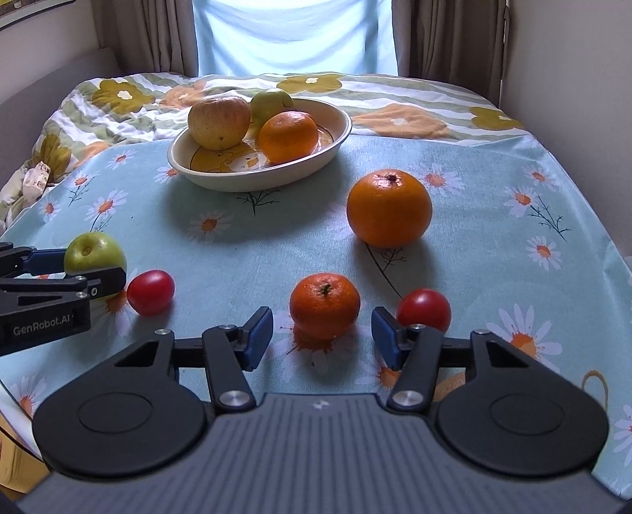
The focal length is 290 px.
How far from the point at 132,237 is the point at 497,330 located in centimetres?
30.8

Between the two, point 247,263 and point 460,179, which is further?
point 460,179

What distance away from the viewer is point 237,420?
1.97 inches

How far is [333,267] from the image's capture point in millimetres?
205

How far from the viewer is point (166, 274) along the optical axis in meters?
0.182

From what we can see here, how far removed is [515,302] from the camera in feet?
0.568

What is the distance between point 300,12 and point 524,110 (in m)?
1.206

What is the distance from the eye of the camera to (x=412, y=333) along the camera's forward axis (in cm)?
9.7

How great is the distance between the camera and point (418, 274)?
19.7 centimetres

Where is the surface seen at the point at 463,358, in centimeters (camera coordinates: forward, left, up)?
(8.5, -4.8, -3.8)

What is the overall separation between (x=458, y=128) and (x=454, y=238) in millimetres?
724

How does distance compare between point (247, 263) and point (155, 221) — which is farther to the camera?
point (155, 221)

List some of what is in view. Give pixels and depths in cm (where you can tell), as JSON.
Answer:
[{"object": "large orange", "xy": [389, 208], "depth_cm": 18.7}, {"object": "cream bowl", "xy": [339, 136]}, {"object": "blue daisy cloth", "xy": [513, 245], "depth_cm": 21.0}, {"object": "small mandarin", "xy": [324, 302], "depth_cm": 15.1}]

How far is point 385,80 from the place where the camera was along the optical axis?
3.448 feet

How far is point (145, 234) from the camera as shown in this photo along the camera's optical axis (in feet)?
0.788

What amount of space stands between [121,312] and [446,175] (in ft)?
1.059

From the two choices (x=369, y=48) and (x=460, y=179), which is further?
(x=369, y=48)

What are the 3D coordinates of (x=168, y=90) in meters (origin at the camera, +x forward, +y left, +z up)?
(1.187, 0.761, 0.773)
